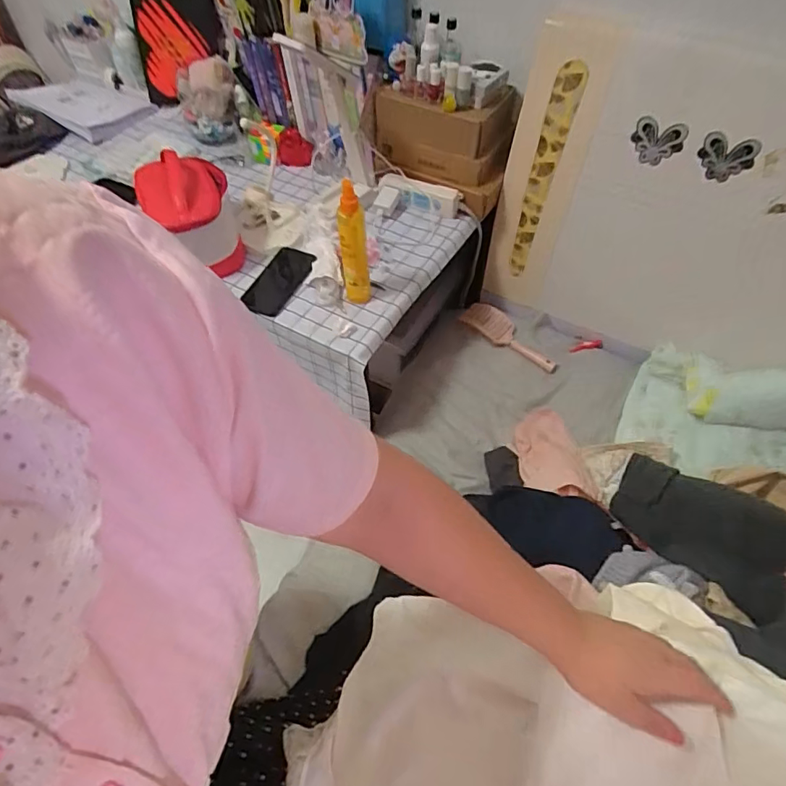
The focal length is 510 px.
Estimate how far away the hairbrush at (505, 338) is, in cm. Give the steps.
Edges: (469, 307), (555, 370)
Real size across the view ~ 23.6 cm
Size in the image = sqrt((555 - 469)**2 + (370 - 307)**2) = 107 px
Depth = focal length * real size / size in the image = 510 * 23.6 / 107 = 112.5 cm
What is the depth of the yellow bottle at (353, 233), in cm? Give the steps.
Edges: (347, 178), (358, 304)
Real size across the view ~ 19.9 cm
Size in the image = sqrt((358 - 347)**2 + (304 - 178)**2) = 126 px
Depth = focal length * real size / size in the image = 510 * 19.9 / 126 = 80.5 cm
